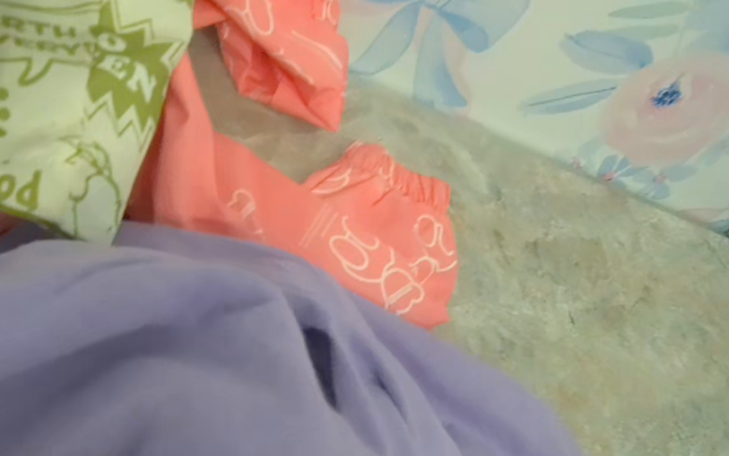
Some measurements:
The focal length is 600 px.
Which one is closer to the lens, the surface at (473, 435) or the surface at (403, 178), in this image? surface at (473, 435)
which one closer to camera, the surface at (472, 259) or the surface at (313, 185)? surface at (313, 185)
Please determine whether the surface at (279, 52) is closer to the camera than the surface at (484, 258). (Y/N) Y
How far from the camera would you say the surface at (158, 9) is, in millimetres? 213
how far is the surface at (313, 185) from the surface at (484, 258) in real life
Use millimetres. 155
